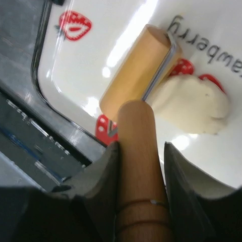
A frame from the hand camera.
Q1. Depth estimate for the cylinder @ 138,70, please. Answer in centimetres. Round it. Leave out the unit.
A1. 18

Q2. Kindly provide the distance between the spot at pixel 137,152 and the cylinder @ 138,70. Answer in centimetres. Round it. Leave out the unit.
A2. 8

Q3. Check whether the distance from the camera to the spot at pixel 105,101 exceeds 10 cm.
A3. Yes

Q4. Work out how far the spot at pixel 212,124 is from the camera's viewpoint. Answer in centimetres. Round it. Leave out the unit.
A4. 21

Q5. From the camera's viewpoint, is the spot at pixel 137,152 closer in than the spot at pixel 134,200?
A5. No

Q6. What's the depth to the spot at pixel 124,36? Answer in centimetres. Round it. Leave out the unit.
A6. 22

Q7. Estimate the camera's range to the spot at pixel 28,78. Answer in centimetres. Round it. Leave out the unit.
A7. 31

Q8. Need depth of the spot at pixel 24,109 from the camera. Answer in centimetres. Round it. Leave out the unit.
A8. 34

